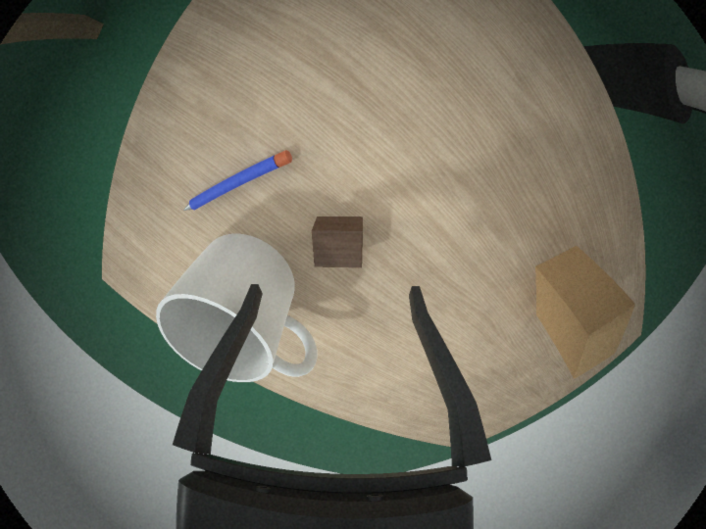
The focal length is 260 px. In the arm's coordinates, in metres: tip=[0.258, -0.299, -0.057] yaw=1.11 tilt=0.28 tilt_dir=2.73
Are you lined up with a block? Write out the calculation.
Block: at (337, 241)
Where the gripper would land: (338, 252)
Error right in the image ≈ -0.001 m
Error up in the image ≈ 0.008 m
Image right, in the arm's axes = (cos(yaw), sin(yaw)) = (cos(1.11), sin(1.11)) = (0.445, 0.896)
Image up, in the arm's axes = (-sin(yaw), cos(yaw)) = (-0.896, 0.445)
Move = error right × image right + error up × image up = -0.001 × (0.445, 0.896) + 0.008 × (-0.896, 0.445) = (-0.008, 0.003) m
New position = tip + move = (0.258, -0.299) + (-0.008, 0.003) = (0.250, -0.296) m
Distance to move = √((-0.008)² + 0.003²) = 0.009 m
Lined up (within 0.02 m)? 0.009 < 0.02, so yes
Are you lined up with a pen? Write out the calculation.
Pen: at (240, 179)
Where the gripper would land: (338, 252)
Error right in the image ≈ -0.067 m
Error up in the image ≈ 0.046 m
Image right, in the arm's axes = (cos(yaw), sin(yaw)) = (cos(1.11), sin(1.11)) = (0.445, 0.896)
Image up, in the arm's axes = (-sin(yaw), cos(yaw)) = (-0.896, 0.445)
Move = error right × image right + error up × image up = -0.067 × (0.445, 0.896) + 0.046 × (-0.896, 0.445) = (-0.071, -0.040) m
New position = tip + move = (0.258, -0.299) + (-0.071, -0.040) = (0.187, -0.339) m
Distance to move = √((-0.071)² + (-0.040)²) = 0.081 m
Lined up (within 0.02 m)? 0.081 ≥ 0.02, so no
